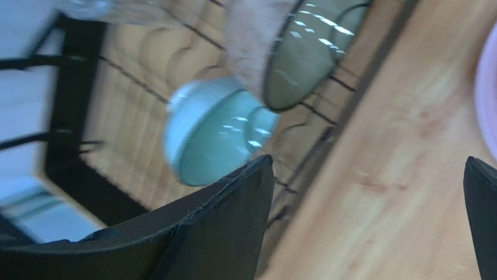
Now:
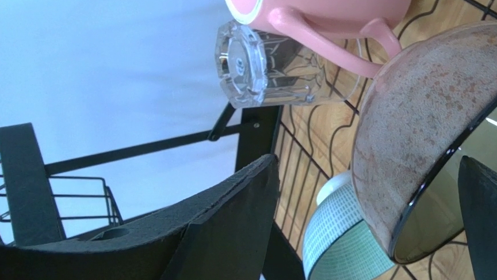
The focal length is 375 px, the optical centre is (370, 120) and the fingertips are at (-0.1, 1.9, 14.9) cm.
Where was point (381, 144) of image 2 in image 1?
[256, 1]
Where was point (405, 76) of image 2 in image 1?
out of view
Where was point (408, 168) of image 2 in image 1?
[276, 11]
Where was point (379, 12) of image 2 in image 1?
out of view
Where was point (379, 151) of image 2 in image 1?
[255, 6]
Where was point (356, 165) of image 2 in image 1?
[235, 24]
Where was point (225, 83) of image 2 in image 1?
out of view
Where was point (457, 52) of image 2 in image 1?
out of view
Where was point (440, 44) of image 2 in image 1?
out of view
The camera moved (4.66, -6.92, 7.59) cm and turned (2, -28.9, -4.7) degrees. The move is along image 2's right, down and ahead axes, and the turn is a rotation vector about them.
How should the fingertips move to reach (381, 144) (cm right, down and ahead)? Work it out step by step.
Match in image 1: (256, 1)
Lens distortion: small
Corrected for the turn = (256, 1) rotated by (-2, 28.9, 4.7) degrees = (459, 16)
Parallax in y = 16 - 144 = -128 px
Pixels from centre = 16 - 120 = -104 px
Depth = (focal length × move down - pixels from centre × move ahead) / parallax = (375 × (-6.92) - (-104) × 7.59) / (-128) = (-2595 - (-789.36)) / (-128) = -1805.64 / (-128) = 14.1 cm
Right of the camera = (x - centre x) × depth / focal length = (381 - 370) × 14.1 / 375 = 0.4 cm
Down from the camera = (y - centre y) × depth / focal length = (144 - 120) × 14.1 / 375 = 0.9 cm
Offset = (right, down, depth) - fingertips = (0.4, 0.9, 14.1) - (-0.1, 1.9, 14.9) = (0.5, -1.0, -0.8) cm
Between the fingers? maybe
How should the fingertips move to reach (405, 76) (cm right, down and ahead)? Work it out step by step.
Match in image 1: out of view, so can't triangulate
Estimated depth ≈ 14.7 cm
Right of the camera = (x - centre x) × depth / focal length = (405 - 370) × 14.7 / 375 = 1.4 cm
Down from the camera = (y - centre y) × depth / focal length = (76 - 120) × 14.7 / 375 = -1.7 cm
Offset = (right, down, depth) - fingertips = (1.4, -1.7, 14.7) - (-0.1, 1.9, 14.9) = (1.5, -3.6, -0.2) cm
Between the fingers? no
